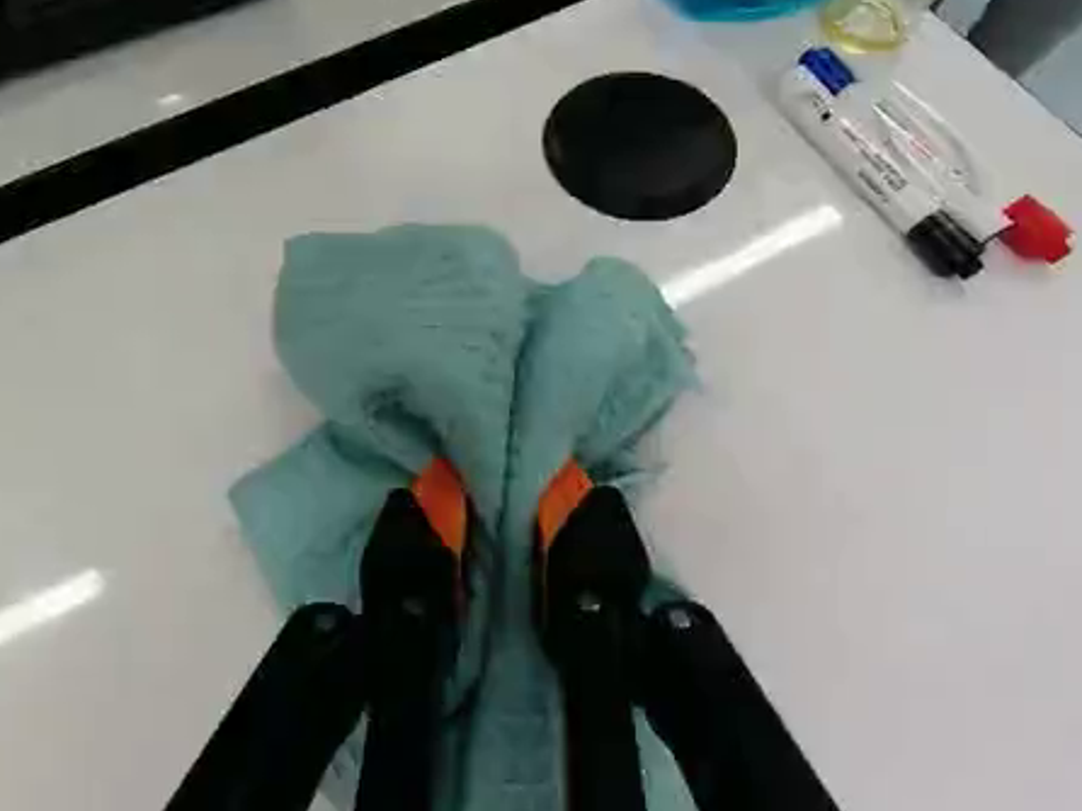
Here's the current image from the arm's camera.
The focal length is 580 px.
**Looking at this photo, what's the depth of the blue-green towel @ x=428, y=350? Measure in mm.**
146 millimeters

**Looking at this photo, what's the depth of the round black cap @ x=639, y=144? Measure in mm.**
272 millimeters

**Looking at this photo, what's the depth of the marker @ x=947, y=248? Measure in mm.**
236 millimeters

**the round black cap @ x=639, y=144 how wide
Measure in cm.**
9.0 centimeters

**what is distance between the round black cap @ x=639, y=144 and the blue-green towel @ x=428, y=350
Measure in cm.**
18.2 centimeters

